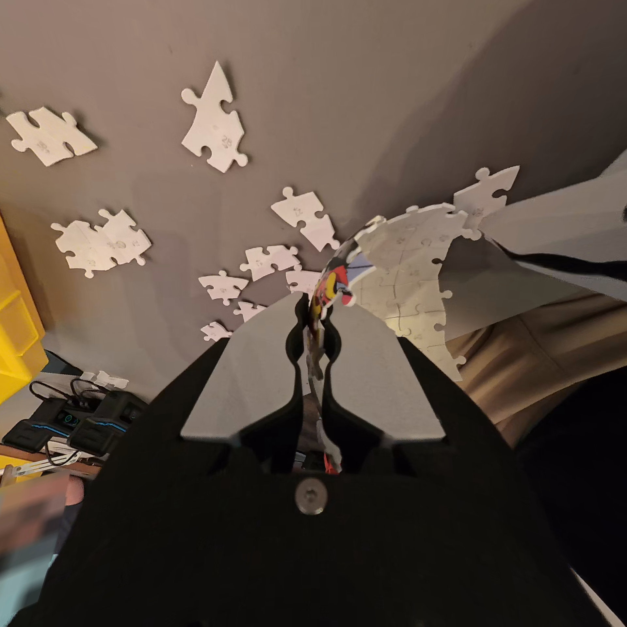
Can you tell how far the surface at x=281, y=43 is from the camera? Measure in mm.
around 104 mm
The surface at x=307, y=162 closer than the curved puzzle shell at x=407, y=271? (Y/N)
Y
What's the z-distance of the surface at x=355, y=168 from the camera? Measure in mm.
around 135 mm
